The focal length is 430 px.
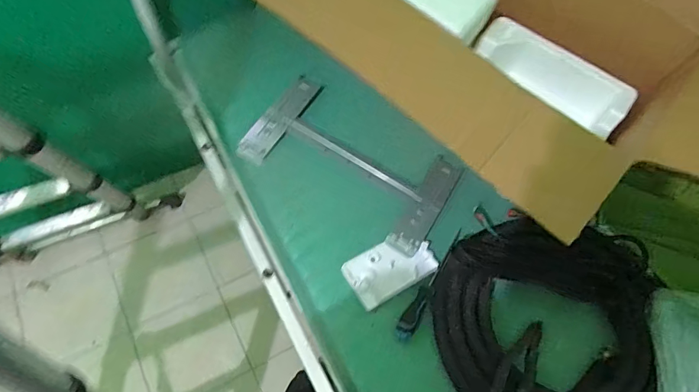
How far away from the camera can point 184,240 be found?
1.486 m

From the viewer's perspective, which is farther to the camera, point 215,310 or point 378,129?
point 215,310

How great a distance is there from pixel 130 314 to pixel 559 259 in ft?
4.123

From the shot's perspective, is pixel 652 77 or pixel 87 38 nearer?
pixel 652 77

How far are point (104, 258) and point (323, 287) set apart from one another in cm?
105.7

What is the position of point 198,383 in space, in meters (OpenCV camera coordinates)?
(-0.458, 0.571, 1.308)

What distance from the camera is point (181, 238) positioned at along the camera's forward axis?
1.488 meters

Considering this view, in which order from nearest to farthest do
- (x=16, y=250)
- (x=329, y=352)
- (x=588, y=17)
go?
(x=329, y=352)
(x=588, y=17)
(x=16, y=250)

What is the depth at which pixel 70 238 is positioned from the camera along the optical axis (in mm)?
1425

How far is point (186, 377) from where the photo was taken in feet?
4.306

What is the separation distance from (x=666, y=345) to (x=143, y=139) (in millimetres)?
1484

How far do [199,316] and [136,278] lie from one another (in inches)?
9.81

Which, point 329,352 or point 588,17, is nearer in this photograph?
point 329,352

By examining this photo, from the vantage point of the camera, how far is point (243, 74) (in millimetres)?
921

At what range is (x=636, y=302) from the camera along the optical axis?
0.771 m

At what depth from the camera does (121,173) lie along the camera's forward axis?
1.424 metres

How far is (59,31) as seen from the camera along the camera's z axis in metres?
1.115

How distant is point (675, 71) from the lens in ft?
2.709

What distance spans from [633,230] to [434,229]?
377 mm

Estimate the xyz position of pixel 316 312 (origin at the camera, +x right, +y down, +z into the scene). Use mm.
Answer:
(-61, 213, 789)

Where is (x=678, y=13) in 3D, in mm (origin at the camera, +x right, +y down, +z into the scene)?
(616, -343, 806)

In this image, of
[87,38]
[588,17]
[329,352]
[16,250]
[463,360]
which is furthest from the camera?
[16,250]

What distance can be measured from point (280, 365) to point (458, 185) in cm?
80.9
